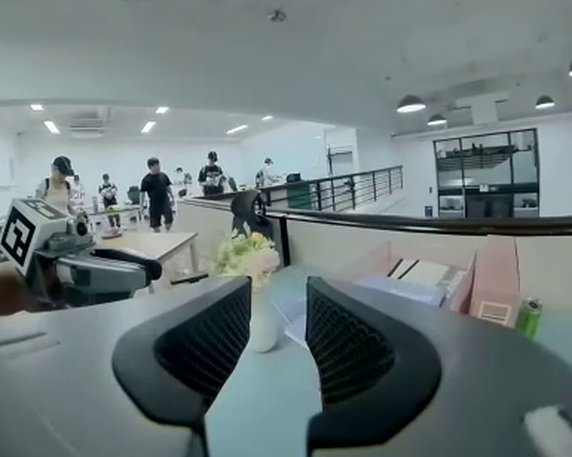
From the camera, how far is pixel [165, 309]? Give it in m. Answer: ~0.081 m
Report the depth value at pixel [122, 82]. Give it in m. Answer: ~1.675 m
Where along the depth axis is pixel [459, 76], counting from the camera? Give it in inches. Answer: ~143.5 in
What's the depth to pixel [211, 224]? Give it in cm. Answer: ~178.9 cm
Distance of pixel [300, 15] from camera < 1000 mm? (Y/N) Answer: N
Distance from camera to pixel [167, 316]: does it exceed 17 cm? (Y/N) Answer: N
